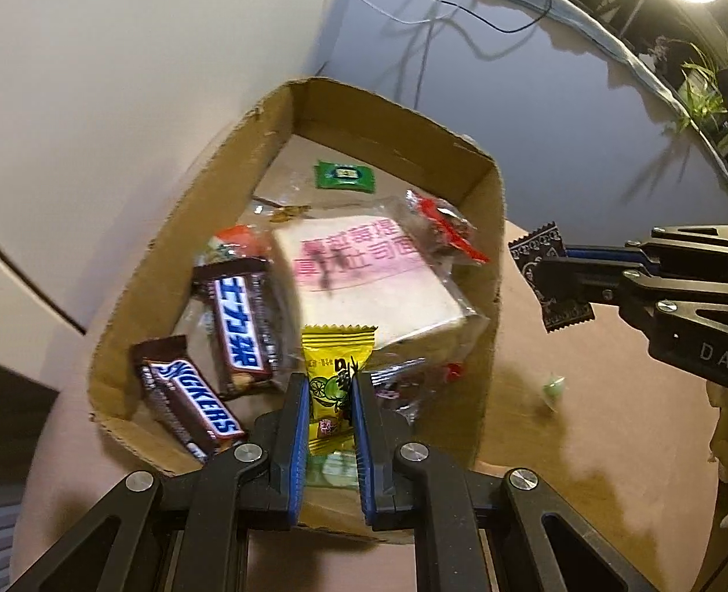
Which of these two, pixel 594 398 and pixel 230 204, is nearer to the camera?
pixel 230 204

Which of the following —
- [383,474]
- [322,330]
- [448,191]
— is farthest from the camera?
[448,191]

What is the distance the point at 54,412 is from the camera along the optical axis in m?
0.14

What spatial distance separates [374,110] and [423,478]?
247 mm

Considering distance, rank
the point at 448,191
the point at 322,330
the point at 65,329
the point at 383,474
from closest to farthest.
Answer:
the point at 383,474 → the point at 322,330 → the point at 65,329 → the point at 448,191

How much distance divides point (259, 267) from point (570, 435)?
0.27m

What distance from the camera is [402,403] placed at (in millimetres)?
184

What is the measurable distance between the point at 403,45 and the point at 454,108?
0.16 meters

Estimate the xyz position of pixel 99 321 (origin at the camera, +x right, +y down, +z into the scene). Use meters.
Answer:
(-0.163, 0.016, 0.177)

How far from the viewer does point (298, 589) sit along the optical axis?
0.15 m

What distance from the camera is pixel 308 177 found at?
25.2 cm

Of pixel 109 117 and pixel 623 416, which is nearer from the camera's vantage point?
pixel 109 117

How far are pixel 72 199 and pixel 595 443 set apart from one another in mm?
412

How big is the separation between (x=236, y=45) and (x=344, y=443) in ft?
0.95

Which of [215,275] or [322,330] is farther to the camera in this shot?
[215,275]

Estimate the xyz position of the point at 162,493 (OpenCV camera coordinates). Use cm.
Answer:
(-4.3, 4.3, 6.0)

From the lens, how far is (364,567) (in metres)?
0.16

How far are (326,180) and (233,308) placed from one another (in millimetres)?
126

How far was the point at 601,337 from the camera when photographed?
11.87 inches

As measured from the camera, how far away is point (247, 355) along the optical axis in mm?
170

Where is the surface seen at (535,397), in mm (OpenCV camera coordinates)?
(134, 77, 247)

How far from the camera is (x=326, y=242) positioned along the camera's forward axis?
185 mm

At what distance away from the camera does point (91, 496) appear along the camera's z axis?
0.428 ft
